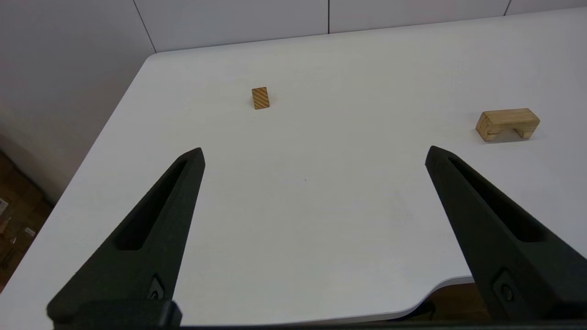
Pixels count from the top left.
I'd like to know the distance between the spot at pixel <53, 27> and the spot at pixel <418, 152>. Use m. 0.764
Report the point-to-point distance between the spot at pixel <292, 121> and the spot at pixel <156, 139>. Use m. 0.211
Find the depth of the spot at pixel <418, 152>. Use m. 0.393
Work out how far the spot at pixel <513, 112> is from the camera's viewpoint. Use m. 0.385
the spot at pixel <53, 27> further from lens than the spot at pixel <292, 121>
Reply YES or NO. YES
I need to know: is the spot at pixel <113, 166> over 0.18 m from the camera? Reply YES or NO. YES
If you stretched a string from the spot at pixel <513, 112> straight to the spot at pixel <113, 166>, how long would it be? Use m. 0.550
